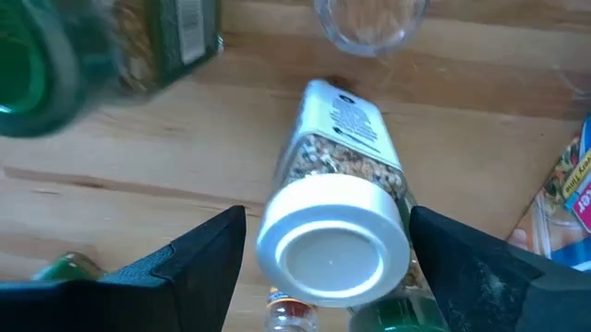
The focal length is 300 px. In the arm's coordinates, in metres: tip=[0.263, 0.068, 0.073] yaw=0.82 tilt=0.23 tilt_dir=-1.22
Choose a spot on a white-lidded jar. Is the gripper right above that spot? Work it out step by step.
White-lidded jar: at (333, 244)
Where the gripper would land: (330, 218)
Gap right in the picture ≈ 0.002 m
Gap up in the picture ≈ 0.011 m (measured parallel to the ground, though from here the point appears below the landing spot)
Picture right, in the arm's axes = (cos(yaw), sin(yaw)) = (cos(0.82), sin(0.82)) = (0.682, 0.731)
Picture up, in the arm's axes = (-sin(yaw), cos(yaw)) = (-0.731, 0.682)
Move = gap right × picture right + gap up × picture up = 0.002 × (0.682, 0.731) + 0.011 × (-0.731, 0.682) = (-0.007, 0.009) m
Goal = tip + move = (0.263, 0.068) + (-0.007, 0.009) = (0.256, 0.077) m
Length of the move = √((-0.007)² + 0.009²) = 0.011 m
Lined up (within 0.02 m)? 0.011 < 0.02, so yes
